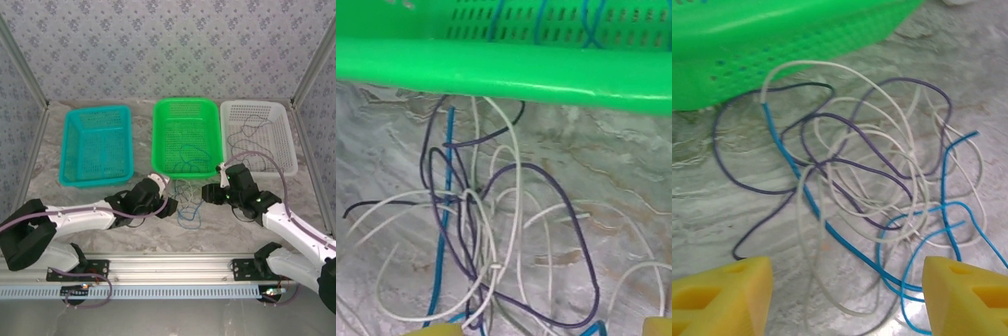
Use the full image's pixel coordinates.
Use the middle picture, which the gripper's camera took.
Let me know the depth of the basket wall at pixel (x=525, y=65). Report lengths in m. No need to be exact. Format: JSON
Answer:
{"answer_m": 0.11}
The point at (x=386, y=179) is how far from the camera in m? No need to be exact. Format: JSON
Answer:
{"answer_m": 0.26}
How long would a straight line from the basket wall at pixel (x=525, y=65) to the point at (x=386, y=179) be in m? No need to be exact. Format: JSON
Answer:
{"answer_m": 0.17}
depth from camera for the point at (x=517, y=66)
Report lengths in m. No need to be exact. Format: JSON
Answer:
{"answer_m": 0.11}
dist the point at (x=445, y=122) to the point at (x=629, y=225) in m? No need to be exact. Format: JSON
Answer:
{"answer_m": 0.12}
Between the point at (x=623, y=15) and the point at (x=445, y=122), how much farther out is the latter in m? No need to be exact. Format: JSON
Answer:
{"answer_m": 0.04}
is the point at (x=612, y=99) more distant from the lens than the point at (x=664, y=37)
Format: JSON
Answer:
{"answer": false}
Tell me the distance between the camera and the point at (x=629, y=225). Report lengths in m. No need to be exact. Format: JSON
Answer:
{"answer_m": 0.18}
